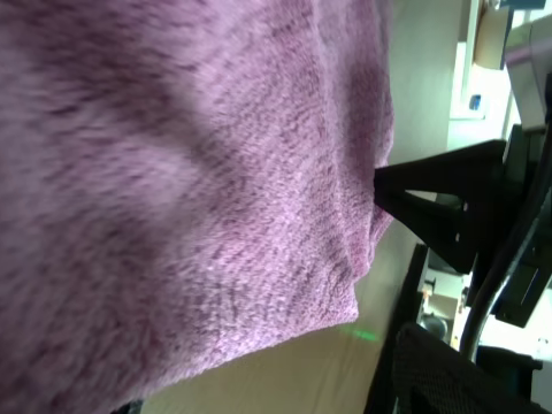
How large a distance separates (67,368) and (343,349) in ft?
0.870

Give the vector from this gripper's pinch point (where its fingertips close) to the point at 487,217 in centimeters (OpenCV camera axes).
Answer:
(11.1, -2.8, 9.7)

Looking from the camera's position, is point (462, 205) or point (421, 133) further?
point (421, 133)

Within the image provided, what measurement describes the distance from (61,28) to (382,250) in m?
0.350

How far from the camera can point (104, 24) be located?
0.075 metres

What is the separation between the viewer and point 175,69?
0.092 m

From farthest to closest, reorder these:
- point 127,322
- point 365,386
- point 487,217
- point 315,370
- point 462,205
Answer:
point 365,386, point 315,370, point 462,205, point 487,217, point 127,322

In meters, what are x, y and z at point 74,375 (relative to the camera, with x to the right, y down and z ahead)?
(-0.037, 0.031, 0.067)

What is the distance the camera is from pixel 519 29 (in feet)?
0.510

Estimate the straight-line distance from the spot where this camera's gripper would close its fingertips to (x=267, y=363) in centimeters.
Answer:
9.2

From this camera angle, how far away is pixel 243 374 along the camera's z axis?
0.513ft

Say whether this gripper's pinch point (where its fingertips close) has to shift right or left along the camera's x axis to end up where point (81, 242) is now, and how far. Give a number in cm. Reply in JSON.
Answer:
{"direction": "left", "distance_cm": 3.7}

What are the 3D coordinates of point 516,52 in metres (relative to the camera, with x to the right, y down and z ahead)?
(0.096, -0.062, 0.150)

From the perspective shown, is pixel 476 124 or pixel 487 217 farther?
pixel 476 124

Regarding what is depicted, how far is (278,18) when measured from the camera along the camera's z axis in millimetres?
125

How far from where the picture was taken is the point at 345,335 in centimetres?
29.9

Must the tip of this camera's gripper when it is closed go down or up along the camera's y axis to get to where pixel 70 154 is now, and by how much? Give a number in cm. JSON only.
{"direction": "up", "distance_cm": 4.4}

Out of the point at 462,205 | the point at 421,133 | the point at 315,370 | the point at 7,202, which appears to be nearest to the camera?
the point at 7,202

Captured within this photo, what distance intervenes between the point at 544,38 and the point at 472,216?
0.088 metres

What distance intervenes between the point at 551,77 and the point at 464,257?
10.0 centimetres

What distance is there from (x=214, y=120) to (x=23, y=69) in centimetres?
5.0

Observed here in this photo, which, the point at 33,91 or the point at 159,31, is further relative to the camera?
the point at 159,31

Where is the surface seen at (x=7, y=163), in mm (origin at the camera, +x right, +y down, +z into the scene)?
(-47, -8, 64)

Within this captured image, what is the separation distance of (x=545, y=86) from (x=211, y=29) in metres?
0.137

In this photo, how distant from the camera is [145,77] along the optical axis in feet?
0.281

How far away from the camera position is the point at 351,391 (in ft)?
1.155

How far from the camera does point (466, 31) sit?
961 mm
